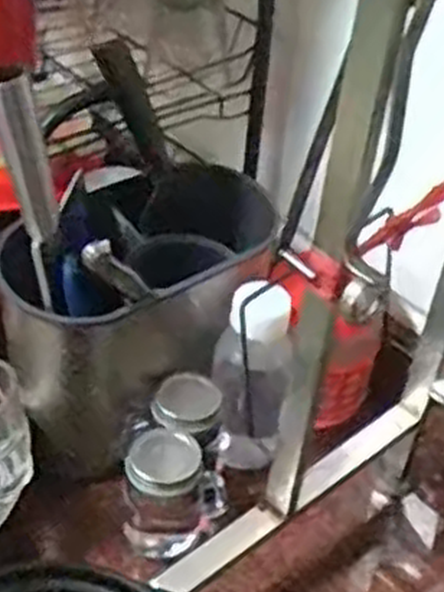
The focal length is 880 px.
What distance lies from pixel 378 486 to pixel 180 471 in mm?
192

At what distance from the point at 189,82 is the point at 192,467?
0.311 m

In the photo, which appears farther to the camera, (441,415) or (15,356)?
(441,415)

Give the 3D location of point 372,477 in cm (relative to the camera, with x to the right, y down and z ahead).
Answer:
(11.9, 14.4, 69.0)

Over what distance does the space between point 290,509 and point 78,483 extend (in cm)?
19.4

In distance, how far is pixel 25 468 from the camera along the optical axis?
56.5cm

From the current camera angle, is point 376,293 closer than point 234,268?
Yes

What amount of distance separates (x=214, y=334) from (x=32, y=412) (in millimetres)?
145

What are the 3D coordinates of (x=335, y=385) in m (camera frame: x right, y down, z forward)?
(0.088, 0.070, 0.681)

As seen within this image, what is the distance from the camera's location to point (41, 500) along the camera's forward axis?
664mm

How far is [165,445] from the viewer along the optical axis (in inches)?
22.68

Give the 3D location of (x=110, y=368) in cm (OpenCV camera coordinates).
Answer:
(-8.1, 5.2, 63.3)

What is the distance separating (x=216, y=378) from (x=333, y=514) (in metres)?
0.139

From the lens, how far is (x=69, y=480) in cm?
66.7

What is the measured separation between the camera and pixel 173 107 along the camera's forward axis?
27.45 inches

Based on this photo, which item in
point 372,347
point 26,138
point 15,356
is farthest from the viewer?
point 372,347

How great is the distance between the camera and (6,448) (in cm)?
55.0

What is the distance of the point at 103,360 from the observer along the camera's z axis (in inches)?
24.58

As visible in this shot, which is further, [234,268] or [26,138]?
[234,268]

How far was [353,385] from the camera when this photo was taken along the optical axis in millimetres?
699

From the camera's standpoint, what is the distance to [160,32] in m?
0.687

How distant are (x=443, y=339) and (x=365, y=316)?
0.661 feet

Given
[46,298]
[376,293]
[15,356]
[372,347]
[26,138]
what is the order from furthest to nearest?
[372,347] → [15,356] → [46,298] → [26,138] → [376,293]
